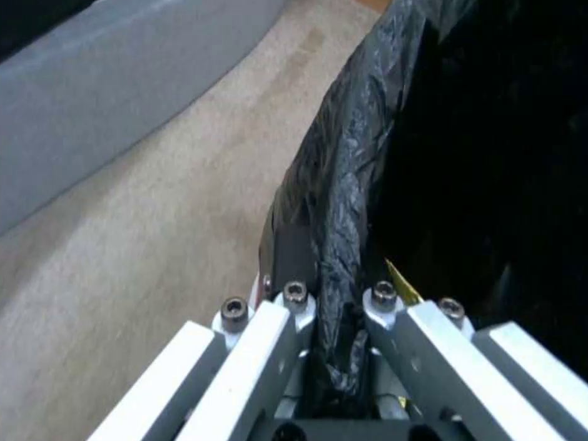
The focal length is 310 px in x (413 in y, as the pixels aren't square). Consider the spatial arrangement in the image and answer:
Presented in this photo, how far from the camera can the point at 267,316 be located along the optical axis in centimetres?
8.6

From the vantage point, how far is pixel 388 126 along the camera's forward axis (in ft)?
0.364

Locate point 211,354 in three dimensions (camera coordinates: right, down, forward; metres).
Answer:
(-0.022, 0.026, 0.080)

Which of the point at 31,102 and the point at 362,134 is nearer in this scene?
the point at 362,134

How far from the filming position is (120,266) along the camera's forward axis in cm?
45.5

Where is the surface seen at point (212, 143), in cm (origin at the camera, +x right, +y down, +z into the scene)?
(-15.9, -11.2, 59.2)

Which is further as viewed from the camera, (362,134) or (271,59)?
(271,59)

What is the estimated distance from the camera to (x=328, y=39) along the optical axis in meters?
0.815

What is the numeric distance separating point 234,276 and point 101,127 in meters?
0.280

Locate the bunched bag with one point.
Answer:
[333, 344]

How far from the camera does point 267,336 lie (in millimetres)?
80

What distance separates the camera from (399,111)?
0.114m

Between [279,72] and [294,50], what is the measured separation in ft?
0.269

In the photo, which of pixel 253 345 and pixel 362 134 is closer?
pixel 253 345

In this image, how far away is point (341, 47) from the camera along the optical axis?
80.7cm

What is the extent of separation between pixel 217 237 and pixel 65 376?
24.2 cm

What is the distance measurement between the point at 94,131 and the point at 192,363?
0.515 meters

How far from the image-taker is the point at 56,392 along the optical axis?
37.3 centimetres
